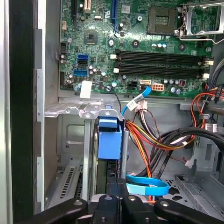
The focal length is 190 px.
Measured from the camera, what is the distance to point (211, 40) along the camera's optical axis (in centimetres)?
30.0

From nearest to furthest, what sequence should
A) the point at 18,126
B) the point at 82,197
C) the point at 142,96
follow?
the point at 18,126, the point at 82,197, the point at 142,96

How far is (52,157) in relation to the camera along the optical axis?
0.921ft

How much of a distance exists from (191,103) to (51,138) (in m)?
0.230

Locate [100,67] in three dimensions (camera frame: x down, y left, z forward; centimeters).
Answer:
(-7.1, 1.9, 29.9)

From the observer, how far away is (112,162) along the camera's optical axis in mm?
180

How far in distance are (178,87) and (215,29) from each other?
101 millimetres

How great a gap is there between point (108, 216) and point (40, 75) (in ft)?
0.386

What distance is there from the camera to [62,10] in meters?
0.283

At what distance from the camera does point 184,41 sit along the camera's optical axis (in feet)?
0.986

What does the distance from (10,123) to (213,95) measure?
27.2cm

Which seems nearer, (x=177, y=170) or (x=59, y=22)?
(x=59, y=22)

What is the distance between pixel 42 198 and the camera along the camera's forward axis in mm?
166

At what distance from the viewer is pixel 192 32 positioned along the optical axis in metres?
0.297

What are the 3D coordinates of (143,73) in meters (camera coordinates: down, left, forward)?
(-0.062, -0.050, 0.299)

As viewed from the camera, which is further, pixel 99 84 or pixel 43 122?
pixel 99 84

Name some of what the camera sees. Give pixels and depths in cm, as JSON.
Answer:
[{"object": "disk", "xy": [109, 139], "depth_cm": 17.2}]

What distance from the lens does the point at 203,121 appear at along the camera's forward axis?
29.5cm
